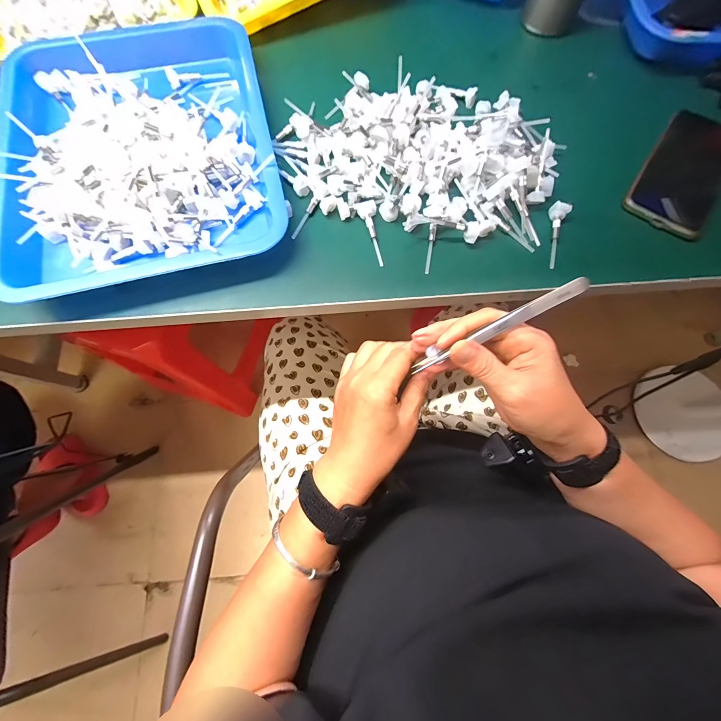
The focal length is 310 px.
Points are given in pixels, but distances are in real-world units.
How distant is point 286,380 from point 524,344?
0.373 meters

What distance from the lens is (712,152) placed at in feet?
1.155

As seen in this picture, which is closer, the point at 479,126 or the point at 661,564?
the point at 661,564

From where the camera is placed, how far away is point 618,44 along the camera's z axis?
0.390 m

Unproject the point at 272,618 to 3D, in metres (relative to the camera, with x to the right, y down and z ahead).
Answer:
(-0.066, 0.192, 0.231)

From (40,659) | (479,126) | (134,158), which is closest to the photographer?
(134,158)

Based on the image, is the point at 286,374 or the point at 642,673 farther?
the point at 286,374

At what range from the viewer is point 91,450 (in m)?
1.038

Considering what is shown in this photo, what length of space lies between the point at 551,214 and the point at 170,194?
0.379 metres

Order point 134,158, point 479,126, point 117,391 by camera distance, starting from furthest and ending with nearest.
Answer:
point 117,391 > point 479,126 > point 134,158

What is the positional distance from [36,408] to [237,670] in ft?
4.046

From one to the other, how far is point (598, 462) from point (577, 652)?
0.125m

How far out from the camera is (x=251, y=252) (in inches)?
10.89

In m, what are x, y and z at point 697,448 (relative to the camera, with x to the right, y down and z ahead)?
(0.977, 0.255, 0.899)

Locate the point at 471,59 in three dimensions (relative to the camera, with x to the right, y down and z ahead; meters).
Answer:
(0.142, -0.385, 0.397)

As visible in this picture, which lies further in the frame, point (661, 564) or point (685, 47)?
point (685, 47)

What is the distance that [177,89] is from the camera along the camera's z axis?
356mm

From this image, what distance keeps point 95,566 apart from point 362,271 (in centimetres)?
118.4

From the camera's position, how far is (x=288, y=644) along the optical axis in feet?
0.780

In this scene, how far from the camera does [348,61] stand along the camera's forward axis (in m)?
0.390

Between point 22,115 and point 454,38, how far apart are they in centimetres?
52.0

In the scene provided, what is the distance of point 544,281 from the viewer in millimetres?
304

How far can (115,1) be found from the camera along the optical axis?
36.9 centimetres
